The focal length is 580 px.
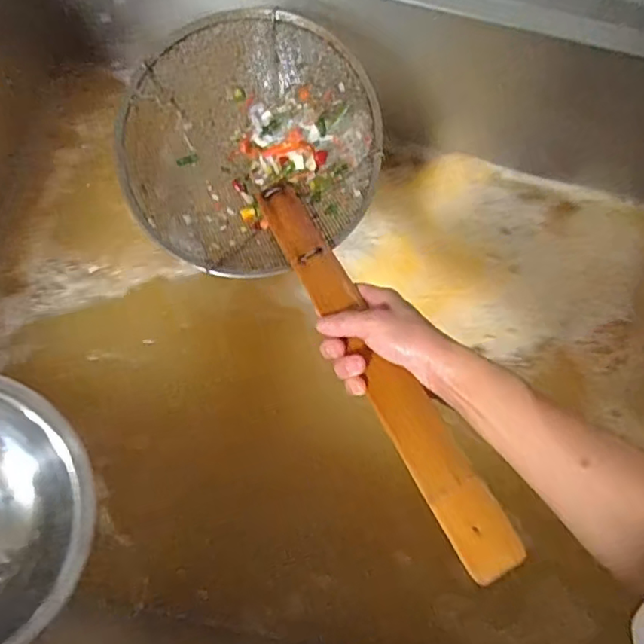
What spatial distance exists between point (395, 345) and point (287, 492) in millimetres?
274

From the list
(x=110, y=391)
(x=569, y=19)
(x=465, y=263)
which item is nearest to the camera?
(x=569, y=19)

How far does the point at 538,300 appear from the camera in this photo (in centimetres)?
69.9

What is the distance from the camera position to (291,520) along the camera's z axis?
617 millimetres

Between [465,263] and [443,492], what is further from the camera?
[465,263]

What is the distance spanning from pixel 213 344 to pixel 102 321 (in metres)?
0.132

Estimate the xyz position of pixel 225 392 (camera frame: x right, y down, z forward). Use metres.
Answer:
(-0.109, 0.079, 0.651)

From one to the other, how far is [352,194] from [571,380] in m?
0.347

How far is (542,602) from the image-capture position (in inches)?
23.47

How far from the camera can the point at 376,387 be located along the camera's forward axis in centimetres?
43.8

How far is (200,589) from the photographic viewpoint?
580 millimetres

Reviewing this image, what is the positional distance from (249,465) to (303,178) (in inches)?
12.38

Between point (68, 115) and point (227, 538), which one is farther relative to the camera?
point (68, 115)

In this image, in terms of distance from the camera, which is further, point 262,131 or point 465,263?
point 465,263

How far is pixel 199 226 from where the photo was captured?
0.559 metres

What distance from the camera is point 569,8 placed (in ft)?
1.805

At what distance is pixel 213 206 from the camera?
1.885 feet

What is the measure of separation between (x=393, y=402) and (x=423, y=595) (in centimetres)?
27.8

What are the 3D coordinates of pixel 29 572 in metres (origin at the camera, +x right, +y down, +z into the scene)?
(-0.195, 0.168, 0.387)

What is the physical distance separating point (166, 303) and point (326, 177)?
246 mm

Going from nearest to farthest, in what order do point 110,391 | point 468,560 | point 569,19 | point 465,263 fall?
1. point 468,560
2. point 569,19
3. point 110,391
4. point 465,263

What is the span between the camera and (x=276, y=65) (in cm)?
56.9

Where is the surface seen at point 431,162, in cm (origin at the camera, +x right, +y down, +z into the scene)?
(14.2, -20.8, 74.7)
